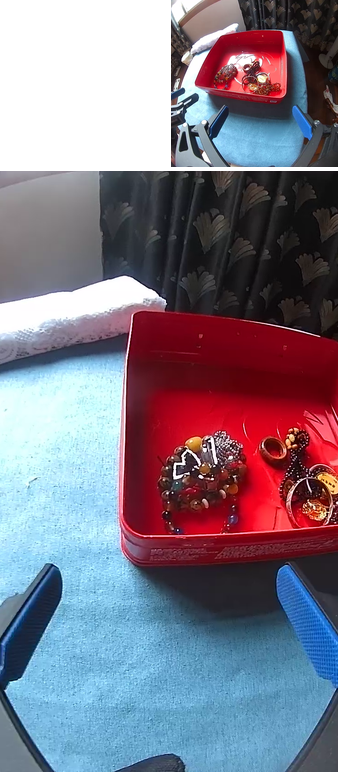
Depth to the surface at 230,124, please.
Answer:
0.192 metres
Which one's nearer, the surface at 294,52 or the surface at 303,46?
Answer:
the surface at 294,52
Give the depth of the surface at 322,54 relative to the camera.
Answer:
0.767 metres
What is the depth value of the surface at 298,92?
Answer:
0.194 metres
